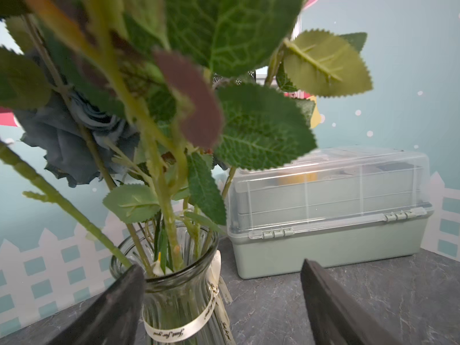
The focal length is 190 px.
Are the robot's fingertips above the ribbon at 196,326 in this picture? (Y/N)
Y
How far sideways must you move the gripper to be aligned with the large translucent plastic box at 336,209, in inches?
8.8 to the right
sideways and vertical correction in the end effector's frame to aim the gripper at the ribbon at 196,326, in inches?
0.8 to the left, 4.1 down
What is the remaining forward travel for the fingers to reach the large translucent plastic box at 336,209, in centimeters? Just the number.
23.8
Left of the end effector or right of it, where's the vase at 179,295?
left
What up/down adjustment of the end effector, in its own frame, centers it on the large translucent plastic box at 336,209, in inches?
5.9 down
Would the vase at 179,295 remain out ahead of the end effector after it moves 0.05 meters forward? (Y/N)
N
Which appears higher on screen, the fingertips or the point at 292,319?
the fingertips
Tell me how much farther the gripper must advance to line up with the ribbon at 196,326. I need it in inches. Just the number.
1.1
